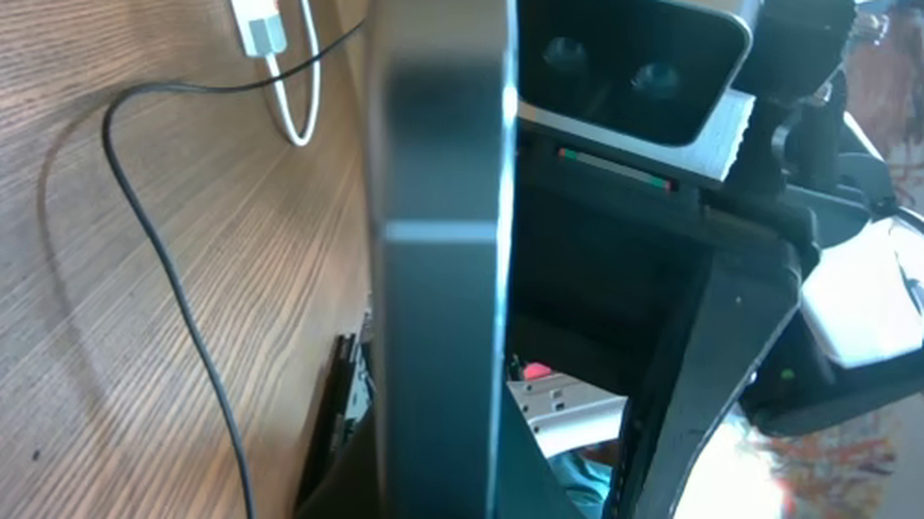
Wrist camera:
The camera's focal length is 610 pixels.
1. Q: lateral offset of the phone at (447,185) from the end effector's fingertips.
Right by 0.1 centimeters.
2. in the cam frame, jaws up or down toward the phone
Up.
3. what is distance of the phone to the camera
Roughly 4.9 centimeters.
